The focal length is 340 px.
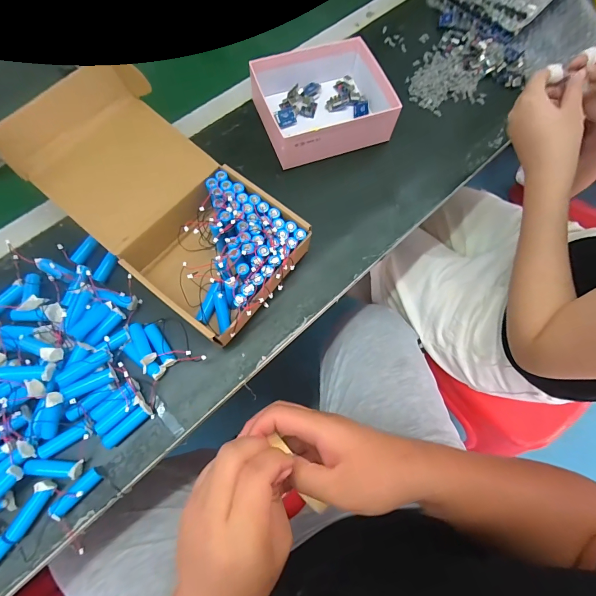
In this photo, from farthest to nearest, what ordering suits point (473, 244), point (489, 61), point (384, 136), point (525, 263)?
point (473, 244) → point (489, 61) → point (384, 136) → point (525, 263)

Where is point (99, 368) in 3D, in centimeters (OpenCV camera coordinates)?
(-20.9, 7.4, 35.9)

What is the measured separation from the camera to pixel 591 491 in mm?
317

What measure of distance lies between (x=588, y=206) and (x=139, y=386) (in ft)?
4.628

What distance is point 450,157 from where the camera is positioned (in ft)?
1.628

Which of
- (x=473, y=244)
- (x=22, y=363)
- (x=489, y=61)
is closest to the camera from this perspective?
(x=22, y=363)

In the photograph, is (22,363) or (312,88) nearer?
(22,363)

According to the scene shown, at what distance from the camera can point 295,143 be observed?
42.6 centimetres

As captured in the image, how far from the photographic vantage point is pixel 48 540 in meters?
0.318

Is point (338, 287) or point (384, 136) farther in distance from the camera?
point (384, 136)

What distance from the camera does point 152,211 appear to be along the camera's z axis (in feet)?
1.284

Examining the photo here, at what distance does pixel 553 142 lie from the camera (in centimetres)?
36.4

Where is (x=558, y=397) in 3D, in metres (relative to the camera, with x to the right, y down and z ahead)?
(0.388, 0.148, 0.506)

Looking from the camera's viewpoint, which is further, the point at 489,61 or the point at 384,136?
the point at 489,61

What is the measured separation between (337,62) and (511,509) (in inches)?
22.79

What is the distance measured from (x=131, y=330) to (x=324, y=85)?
43.8 cm

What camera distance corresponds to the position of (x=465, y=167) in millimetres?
484

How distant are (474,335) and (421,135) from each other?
32.8cm

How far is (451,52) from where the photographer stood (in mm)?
538

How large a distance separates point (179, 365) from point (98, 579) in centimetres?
30.3

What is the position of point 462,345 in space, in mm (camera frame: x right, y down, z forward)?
(283, 82, 586)

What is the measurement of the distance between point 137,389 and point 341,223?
0.370 metres

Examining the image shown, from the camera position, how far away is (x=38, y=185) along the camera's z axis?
373 millimetres
